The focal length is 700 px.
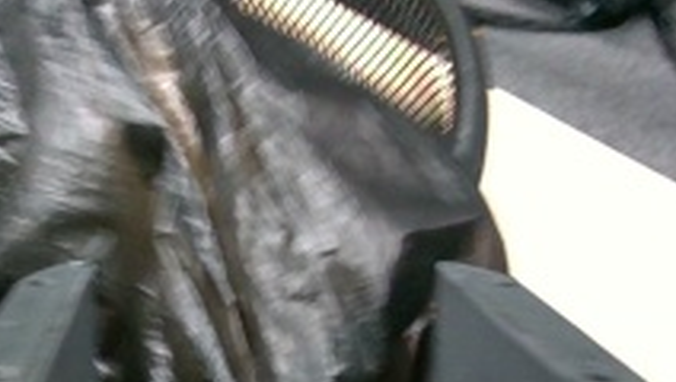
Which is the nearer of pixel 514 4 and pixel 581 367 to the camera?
pixel 581 367

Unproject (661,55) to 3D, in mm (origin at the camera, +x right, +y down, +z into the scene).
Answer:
(716, -299, 1780)

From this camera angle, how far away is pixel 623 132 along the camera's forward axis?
5.189ft

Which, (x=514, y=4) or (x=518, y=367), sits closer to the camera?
(x=518, y=367)

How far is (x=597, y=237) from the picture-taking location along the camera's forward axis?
0.490 meters

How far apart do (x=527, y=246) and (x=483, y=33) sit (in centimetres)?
145.4

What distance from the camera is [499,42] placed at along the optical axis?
182.5 centimetres

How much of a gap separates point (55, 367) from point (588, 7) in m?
1.906

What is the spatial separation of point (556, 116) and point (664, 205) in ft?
3.757

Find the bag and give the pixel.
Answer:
(7,125)

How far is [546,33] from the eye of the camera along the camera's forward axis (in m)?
1.852

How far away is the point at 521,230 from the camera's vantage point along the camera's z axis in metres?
0.491

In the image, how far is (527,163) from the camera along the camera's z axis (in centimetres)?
54.1

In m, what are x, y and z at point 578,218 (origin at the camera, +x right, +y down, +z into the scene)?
(0.157, 0.020, 0.502)

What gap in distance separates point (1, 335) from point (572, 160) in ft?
1.680

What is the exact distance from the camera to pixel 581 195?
51.8 cm

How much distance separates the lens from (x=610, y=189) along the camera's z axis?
524mm
